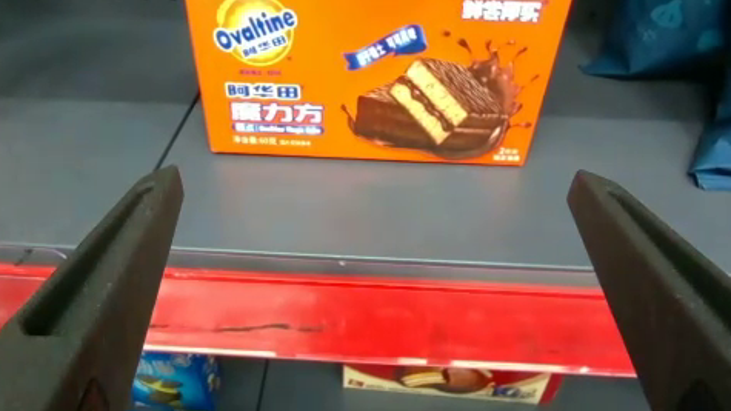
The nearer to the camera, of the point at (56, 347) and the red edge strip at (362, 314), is the point at (56, 347).
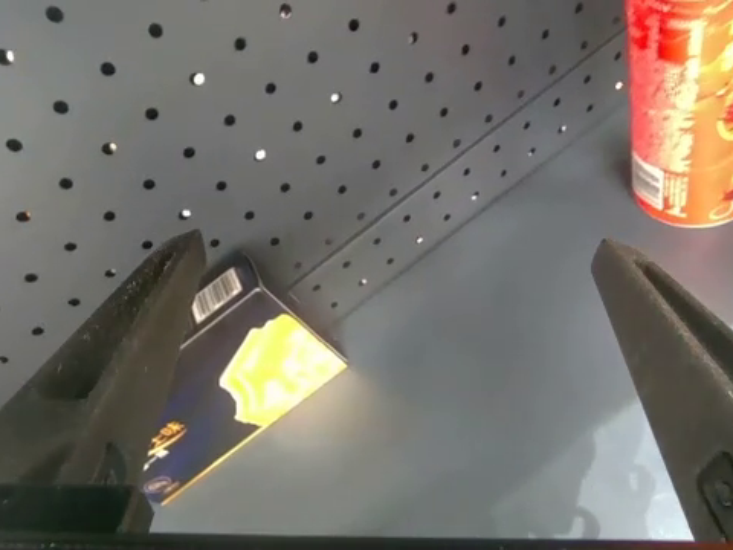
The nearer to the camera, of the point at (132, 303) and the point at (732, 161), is the point at (132, 303).
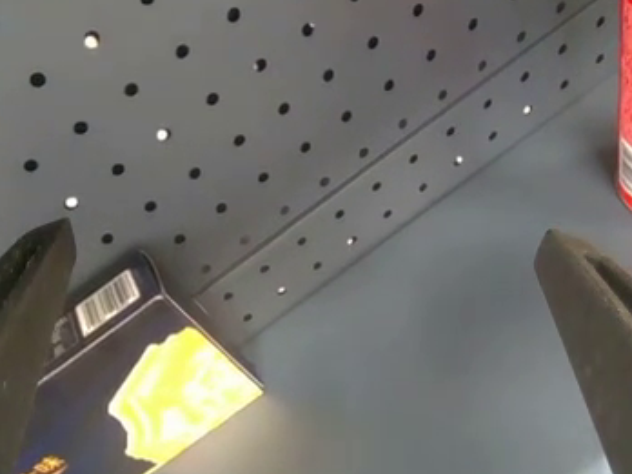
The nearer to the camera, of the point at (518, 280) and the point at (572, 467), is the point at (572, 467).
